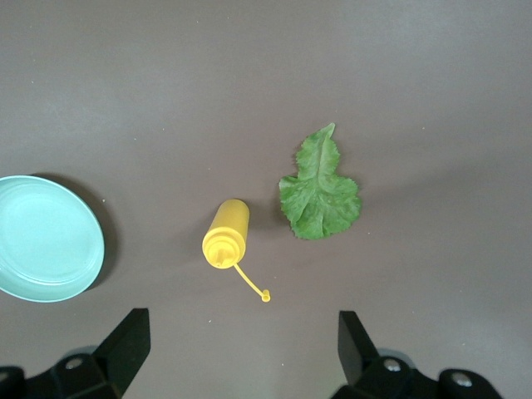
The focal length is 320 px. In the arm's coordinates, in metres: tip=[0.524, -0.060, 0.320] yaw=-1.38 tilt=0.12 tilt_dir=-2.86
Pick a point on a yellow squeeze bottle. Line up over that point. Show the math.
Yellow squeeze bottle: pixel (224, 240)
Where the gripper would land: (256, 191)
Error right in the image ~ -0.031 m
Error up in the image ~ -0.023 m
Image right, in the arm's axes = (cos(yaw), sin(yaw)) = (cos(-1.38), sin(-1.38)) = (0.190, -0.982)
Image up, in the arm's axes = (-sin(yaw), cos(yaw)) = (0.982, 0.190)
Move = error right * image right + error up * image up = -0.031 * (0.190, -0.982) + (-0.023) * (0.982, 0.190) = (-0.028, 0.026) m
Target = tip + move = (0.524, -0.060) + (-0.028, 0.026) = (0.496, -0.034) m
Length of the move = sqrt((-0.028)**2 + 0.026**2) = 0.038 m
Lined up before moving (within 0.02 m)? 0.038 >= 0.02, so no
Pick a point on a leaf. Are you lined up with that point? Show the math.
Leaf: pixel (320, 203)
Where the gripper would land: (256, 191)
Error right in the image ~ 0.094 m
Error up in the image ~ -0.017 m
Image right, in the arm's axes = (cos(yaw), sin(yaw)) = (cos(-1.38), sin(-1.38)) = (0.190, -0.982)
Image up, in the arm's axes = (-sin(yaw), cos(yaw)) = (0.982, 0.190)
Move = error right * image right + error up * image up = 0.094 * (0.190, -0.982) + (-0.017) * (0.982, 0.190) = (0.001, -0.096) m
Target = tip + move = (0.524, -0.060) + (0.001, -0.096) = (0.525, -0.156) m
Length of the move = sqrt(0.001**2 + (-0.096)**2) = 0.096 m
Lined up (within 0.02 m)? 0.096 >= 0.02, so no
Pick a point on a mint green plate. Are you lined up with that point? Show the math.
Mint green plate: pixel (51, 232)
Where the gripper would land: (256, 191)
Error right in the image ~ -0.311 m
Error up in the image ~ -0.058 m
Image right, in the arm's axes = (cos(yaw), sin(yaw)) = (cos(-1.38), sin(-1.38)) = (0.190, -0.982)
Image up, in the arm's axes = (-sin(yaw), cos(yaw)) = (0.982, 0.190)
Move = error right * image right + error up * image up = -0.311 * (0.190, -0.982) + (-0.058) * (0.982, 0.190) = (-0.116, 0.294) m
Target = tip + move = (0.524, -0.060) + (-0.116, 0.294) = (0.408, 0.234) m
Length of the move = sqrt((-0.116)**2 + 0.294**2) = 0.316 m
Lined up (within 0.02 m)? 0.316 >= 0.02, so no
